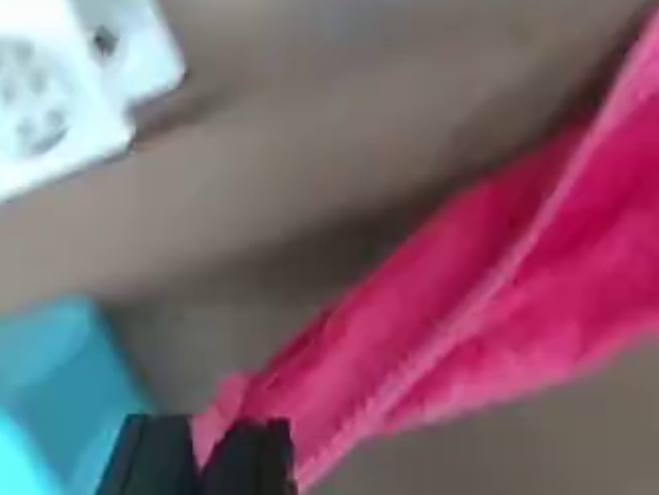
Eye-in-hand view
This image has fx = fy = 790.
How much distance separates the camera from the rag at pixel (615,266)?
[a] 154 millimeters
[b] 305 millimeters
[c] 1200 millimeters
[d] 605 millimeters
b
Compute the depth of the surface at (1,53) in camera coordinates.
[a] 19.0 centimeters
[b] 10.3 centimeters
a
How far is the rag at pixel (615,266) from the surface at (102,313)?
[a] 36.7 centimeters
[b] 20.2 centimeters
b
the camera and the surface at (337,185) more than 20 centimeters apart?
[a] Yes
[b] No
a
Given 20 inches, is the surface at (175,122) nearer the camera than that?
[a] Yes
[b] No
a
